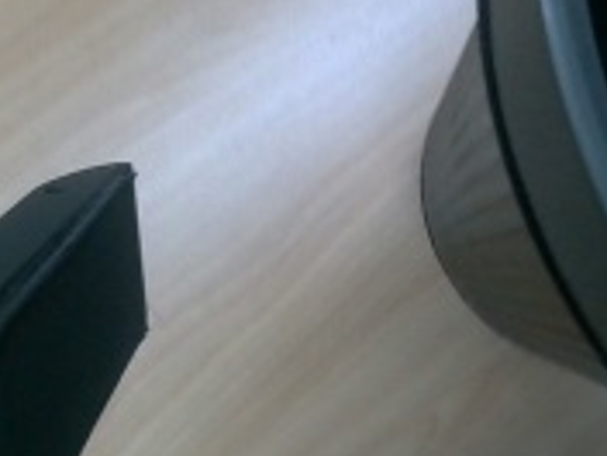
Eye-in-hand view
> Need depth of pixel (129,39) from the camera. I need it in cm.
41.1
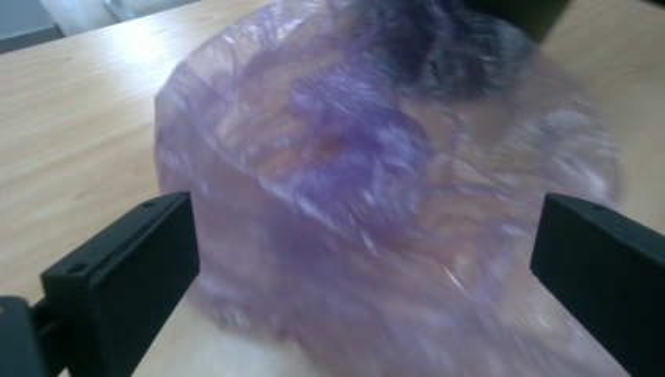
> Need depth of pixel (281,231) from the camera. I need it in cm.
21.7
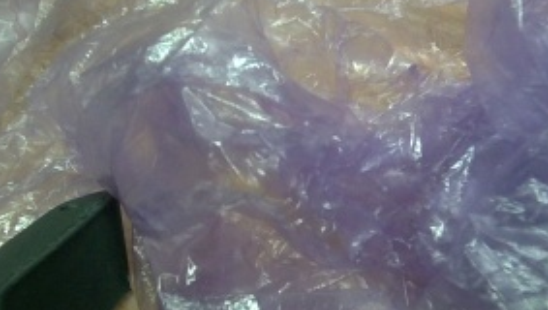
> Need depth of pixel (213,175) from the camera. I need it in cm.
9.3
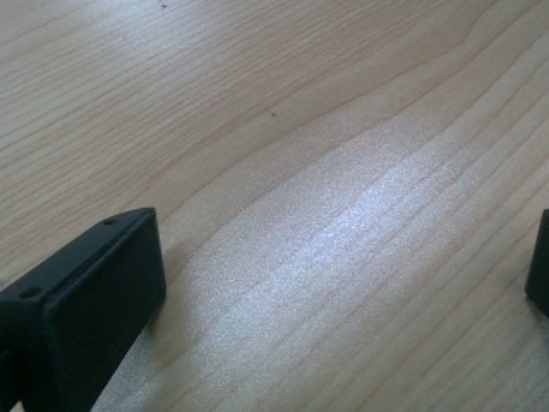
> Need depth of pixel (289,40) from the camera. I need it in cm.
13.8
